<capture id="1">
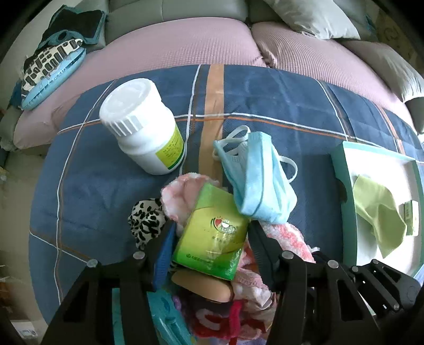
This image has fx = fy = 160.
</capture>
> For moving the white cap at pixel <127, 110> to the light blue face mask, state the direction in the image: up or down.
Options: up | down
down
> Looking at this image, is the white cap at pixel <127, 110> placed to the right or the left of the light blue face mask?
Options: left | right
left
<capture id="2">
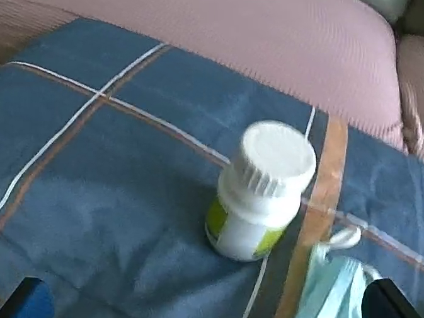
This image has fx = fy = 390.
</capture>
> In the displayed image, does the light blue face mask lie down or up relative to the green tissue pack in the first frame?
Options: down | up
up
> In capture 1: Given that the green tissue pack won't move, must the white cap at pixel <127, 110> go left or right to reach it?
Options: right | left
right
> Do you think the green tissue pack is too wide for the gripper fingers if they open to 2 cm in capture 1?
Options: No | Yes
Yes
